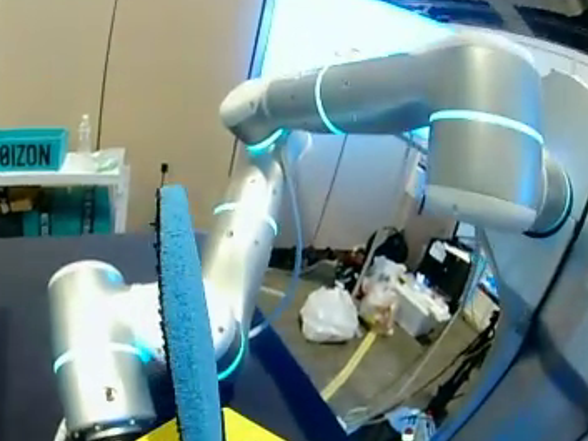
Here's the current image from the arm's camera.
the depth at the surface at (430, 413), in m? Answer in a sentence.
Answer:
In this image, the depth of the surface at (430, 413) is roughly 1.08 metres.
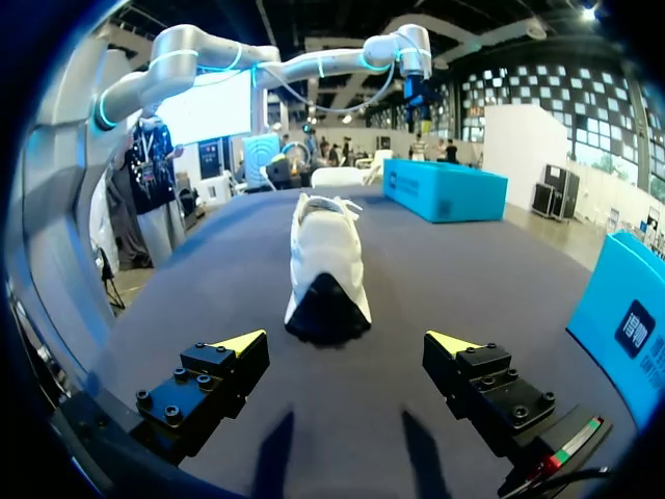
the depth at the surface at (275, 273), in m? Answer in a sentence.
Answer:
In this image, the depth of the surface at (275, 273) is roughly 0.32 metres.
